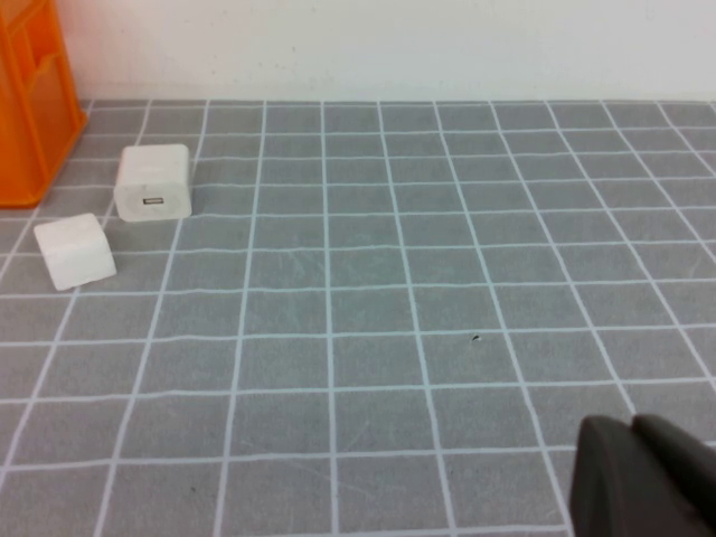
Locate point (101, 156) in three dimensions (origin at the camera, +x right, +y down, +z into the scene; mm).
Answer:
(-208, -104, 559)

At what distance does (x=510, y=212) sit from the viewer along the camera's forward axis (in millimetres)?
521

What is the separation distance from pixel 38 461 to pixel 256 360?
120 millimetres

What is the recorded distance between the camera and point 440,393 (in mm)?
379

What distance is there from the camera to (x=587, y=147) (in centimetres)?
60.5

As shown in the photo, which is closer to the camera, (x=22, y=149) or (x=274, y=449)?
(x=274, y=449)

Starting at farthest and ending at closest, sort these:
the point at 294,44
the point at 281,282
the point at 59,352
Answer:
the point at 294,44 > the point at 281,282 > the point at 59,352

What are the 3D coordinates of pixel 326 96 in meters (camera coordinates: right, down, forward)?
(-0.028, -0.180, 0.655)

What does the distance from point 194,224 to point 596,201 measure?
0.311 m

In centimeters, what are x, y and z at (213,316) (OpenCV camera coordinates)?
(-8.8, 2.0, 41.8)

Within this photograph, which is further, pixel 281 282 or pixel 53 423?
pixel 281 282

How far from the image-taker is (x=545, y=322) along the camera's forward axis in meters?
0.427

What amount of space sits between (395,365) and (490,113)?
0.345m

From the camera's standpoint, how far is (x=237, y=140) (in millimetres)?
589

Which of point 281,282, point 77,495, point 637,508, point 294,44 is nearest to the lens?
point 637,508

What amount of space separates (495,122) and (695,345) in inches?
11.59

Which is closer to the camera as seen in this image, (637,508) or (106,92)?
(637,508)

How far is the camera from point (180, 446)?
34.4 centimetres

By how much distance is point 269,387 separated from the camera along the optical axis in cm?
37.5

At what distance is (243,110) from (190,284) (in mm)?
249

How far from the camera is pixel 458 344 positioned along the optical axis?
409 mm

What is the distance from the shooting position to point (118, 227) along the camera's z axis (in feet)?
1.591

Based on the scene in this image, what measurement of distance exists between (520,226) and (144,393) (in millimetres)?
293
